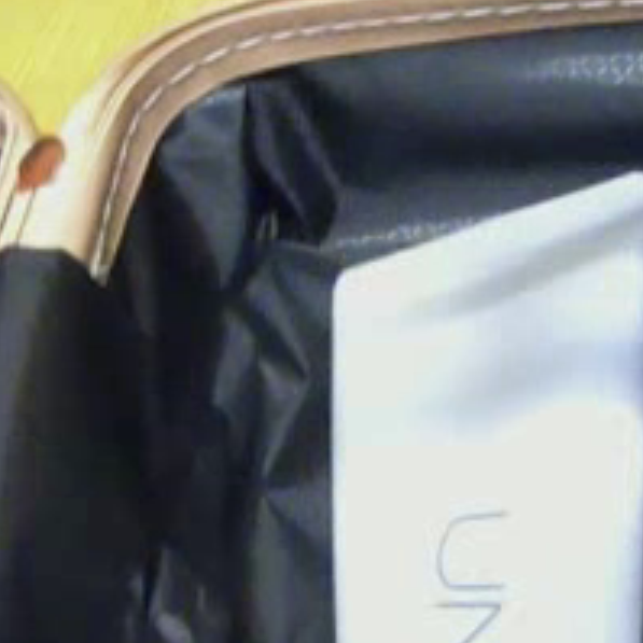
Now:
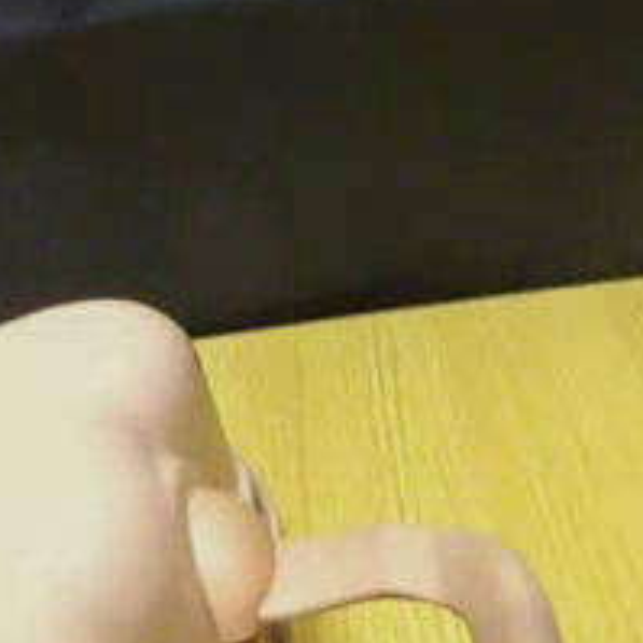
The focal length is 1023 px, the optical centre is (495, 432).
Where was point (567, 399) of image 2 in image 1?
out of view
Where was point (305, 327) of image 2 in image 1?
out of view
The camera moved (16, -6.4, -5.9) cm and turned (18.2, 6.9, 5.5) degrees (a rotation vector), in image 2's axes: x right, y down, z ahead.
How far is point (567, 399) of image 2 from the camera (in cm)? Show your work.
Same point in image 1: out of view, so can't triangulate
Depth: about 42.3 cm
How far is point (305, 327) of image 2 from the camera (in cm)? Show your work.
Same point in image 1: out of view, so can't triangulate
Depth: about 47.4 cm
